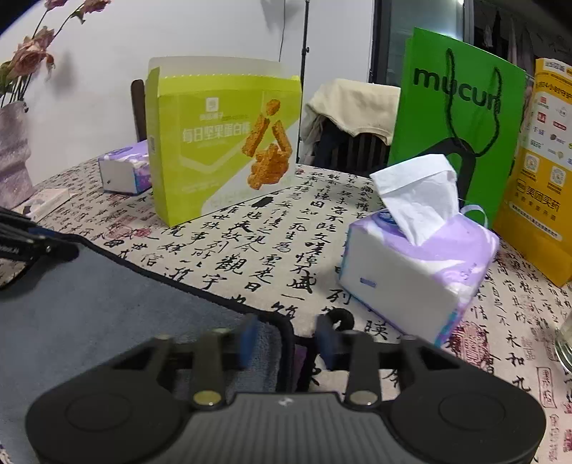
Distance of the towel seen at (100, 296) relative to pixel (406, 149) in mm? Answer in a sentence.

Between pixel (406, 149) and the towel seen at (100, 296), the distance is 376 mm.

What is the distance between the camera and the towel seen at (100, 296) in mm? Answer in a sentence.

The towel seen at (100, 296) is at a depth of 176 mm.

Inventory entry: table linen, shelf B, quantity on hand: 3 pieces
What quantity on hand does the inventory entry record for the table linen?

The inventory entry records a quantity of 3 pieces.

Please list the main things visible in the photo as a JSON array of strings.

["grey fabric item with black trim", "tissue box", "lime green package", "green bag", "yellow container", "vase with flowers", "patterned tabletop", "chair with a pale cloth over it", "black gripper"]

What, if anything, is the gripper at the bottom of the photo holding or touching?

The edge of a dark-trimmed grey fabric item lies at the open jaws, but it is not clear whether they are touching it.

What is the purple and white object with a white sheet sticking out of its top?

A tissue box

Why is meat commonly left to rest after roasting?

Resting allows the juices to redistribute, so that less liquid is lost when the meat is carved.

